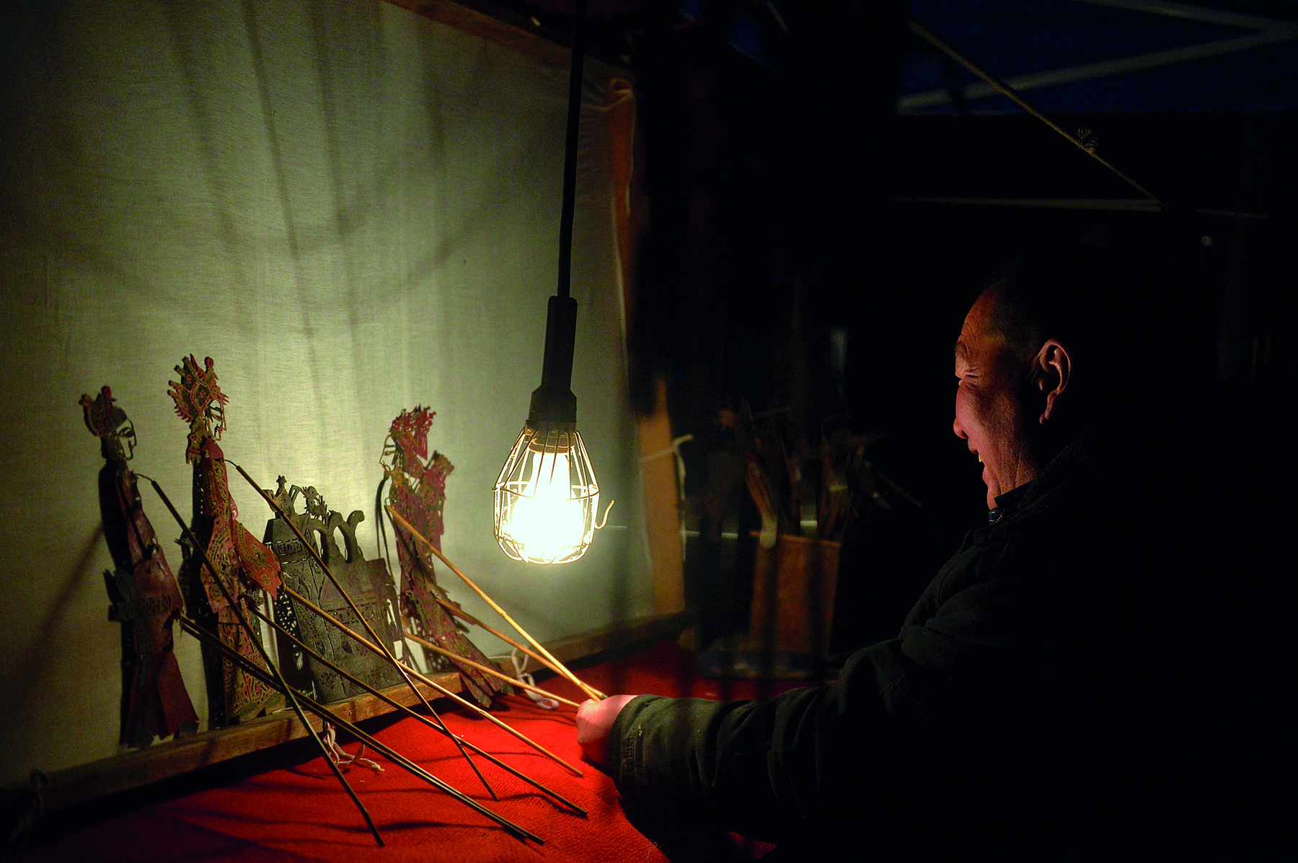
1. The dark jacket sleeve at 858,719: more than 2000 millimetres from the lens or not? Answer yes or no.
no
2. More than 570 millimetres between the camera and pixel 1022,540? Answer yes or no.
yes
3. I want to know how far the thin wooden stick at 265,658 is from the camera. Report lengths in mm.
about 979 millimetres
